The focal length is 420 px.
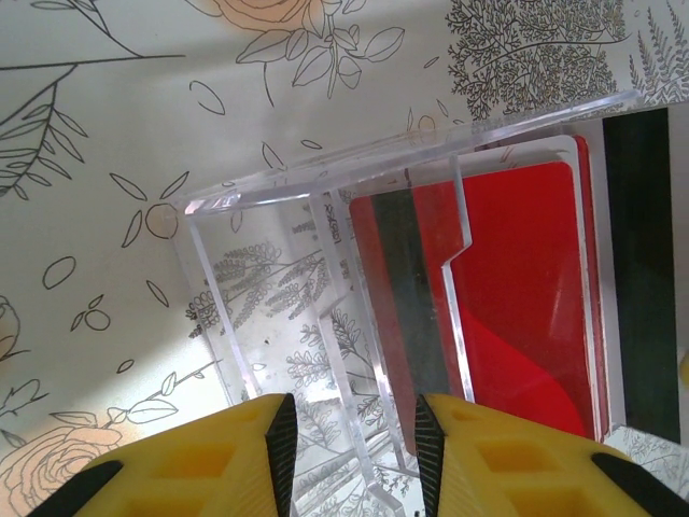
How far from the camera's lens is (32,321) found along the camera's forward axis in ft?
0.302

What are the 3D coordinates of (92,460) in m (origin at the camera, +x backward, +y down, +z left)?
(-0.101, 0.049, 0.063)

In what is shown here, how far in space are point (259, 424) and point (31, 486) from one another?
0.064 meters

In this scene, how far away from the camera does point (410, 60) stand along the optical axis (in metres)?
0.148

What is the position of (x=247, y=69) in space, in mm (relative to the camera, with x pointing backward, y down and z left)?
(-114, -52, 28)

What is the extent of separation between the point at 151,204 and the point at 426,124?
0.330ft

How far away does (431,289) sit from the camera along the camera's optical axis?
11.8cm

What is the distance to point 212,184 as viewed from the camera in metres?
0.112

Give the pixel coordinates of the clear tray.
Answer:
(258, 198)

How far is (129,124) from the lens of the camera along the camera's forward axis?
99 millimetres

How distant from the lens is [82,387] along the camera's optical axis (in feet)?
0.324

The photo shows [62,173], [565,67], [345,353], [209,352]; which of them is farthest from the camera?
[565,67]

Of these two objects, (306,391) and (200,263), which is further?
(306,391)

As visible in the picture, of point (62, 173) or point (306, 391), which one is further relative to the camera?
point (306, 391)

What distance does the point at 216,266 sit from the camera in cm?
11.5

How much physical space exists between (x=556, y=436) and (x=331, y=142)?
100mm

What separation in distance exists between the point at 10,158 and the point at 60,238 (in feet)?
0.061

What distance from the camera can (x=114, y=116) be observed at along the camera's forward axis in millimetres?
97
